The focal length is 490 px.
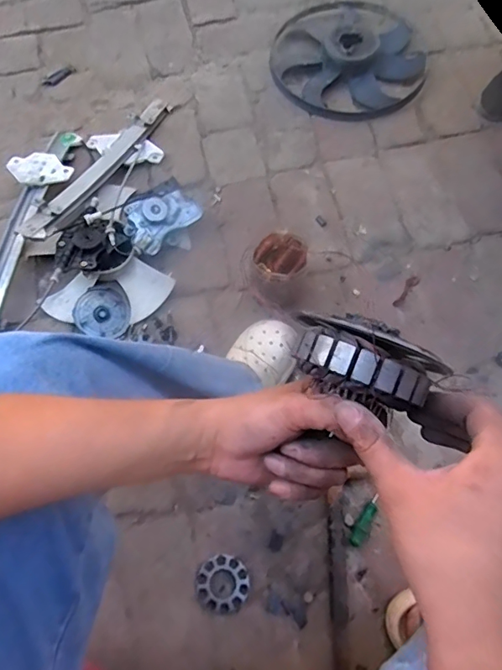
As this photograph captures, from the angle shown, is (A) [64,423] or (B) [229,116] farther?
(B) [229,116]

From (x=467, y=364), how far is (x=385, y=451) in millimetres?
649

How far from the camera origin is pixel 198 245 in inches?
36.72

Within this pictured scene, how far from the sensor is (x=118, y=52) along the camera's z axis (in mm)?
1140

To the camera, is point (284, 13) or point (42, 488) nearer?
point (42, 488)

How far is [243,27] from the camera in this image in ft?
3.74

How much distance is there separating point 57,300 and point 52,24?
2.429 feet

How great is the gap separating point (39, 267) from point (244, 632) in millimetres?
716

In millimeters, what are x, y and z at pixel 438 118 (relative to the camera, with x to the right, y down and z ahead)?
(396, -456, 1024)

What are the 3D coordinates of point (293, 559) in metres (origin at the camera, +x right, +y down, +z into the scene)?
(0.064, 0.341, 0.739)

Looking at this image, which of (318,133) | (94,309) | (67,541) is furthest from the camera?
(318,133)

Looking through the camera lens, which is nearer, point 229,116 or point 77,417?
point 77,417

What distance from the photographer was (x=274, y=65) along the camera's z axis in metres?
1.08

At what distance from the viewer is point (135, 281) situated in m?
0.90

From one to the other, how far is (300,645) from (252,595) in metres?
0.09

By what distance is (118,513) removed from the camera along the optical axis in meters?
0.76

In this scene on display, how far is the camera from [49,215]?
2.862ft

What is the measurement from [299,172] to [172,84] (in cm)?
38.9

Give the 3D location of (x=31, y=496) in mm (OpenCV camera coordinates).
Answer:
(-142, 105, 314)

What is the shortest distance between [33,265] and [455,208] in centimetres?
81.8

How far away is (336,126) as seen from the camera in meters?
1.03

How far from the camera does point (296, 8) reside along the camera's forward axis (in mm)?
1156

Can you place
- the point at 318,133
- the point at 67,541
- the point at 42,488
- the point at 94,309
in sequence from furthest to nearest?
the point at 318,133 → the point at 94,309 → the point at 67,541 → the point at 42,488
